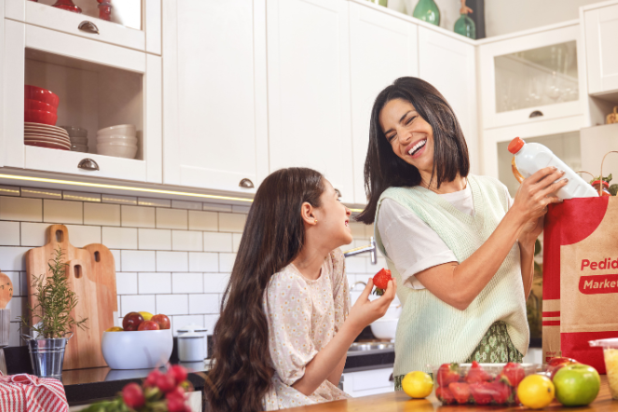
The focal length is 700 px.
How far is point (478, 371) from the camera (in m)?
1.128
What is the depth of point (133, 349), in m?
2.369
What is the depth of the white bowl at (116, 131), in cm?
246.5
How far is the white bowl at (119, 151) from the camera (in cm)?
244.5
